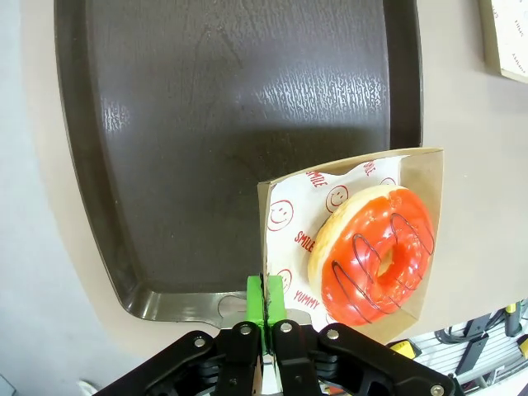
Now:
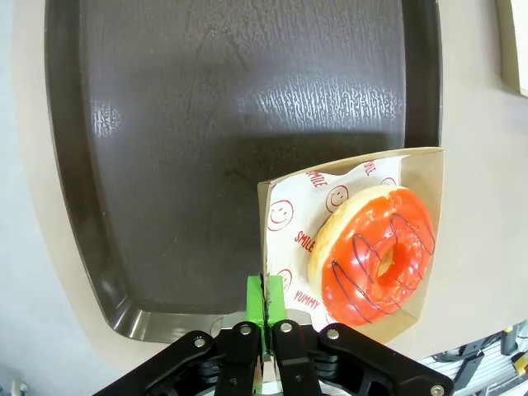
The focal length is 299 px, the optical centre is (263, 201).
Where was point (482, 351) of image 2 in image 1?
[486, 332]
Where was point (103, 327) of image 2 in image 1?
[117, 309]
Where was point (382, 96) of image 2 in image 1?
[366, 83]
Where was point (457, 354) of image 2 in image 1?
[461, 335]
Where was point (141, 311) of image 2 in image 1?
[152, 292]
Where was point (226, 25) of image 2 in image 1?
[221, 25]
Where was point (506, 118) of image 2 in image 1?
[490, 99]
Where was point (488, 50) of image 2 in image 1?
[470, 35]
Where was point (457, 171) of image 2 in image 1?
[444, 150]
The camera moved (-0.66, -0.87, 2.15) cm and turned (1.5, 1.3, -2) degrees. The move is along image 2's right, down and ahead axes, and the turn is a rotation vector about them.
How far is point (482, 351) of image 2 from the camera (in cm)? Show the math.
Match in image 1: (486, 332)
Lens distortion: too large to triangulate
Estimated depth ≈ 53.5 cm
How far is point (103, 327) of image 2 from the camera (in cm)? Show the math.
Match in image 1: (117, 309)
Lens distortion: too large to triangulate
Estimated depth ≈ 28.3 cm
